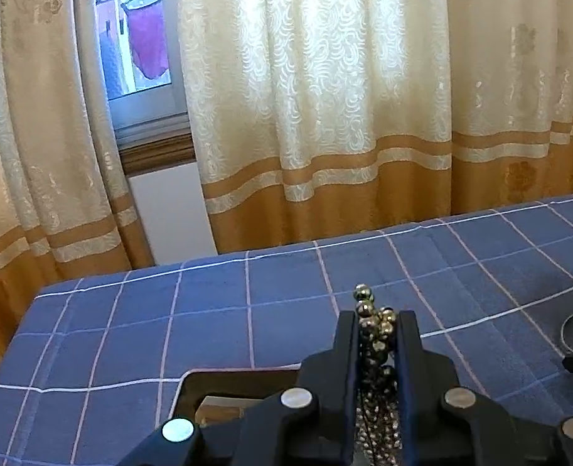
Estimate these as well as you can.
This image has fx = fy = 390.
> what is distance of the spot at <531, 36> to the camera
No need to be exact.
681mm
> Tell me the distance from the camera to the spot at <541, 365>. No need to be exact.
266mm
> Is the spot at <159, 62> out past 710mm from the camera? Return a boolean.
true
> I'm trying to figure out if the spot at <454, 59> or the spot at <378, 354> is closer to the camera. Which?
the spot at <378, 354>
> distance the spot at <159, 62> and the spot at <143, 41>
No need to be exact.
109mm
> How far back from the lens is the spot at <143, 41>? No need to be exact.
1211mm
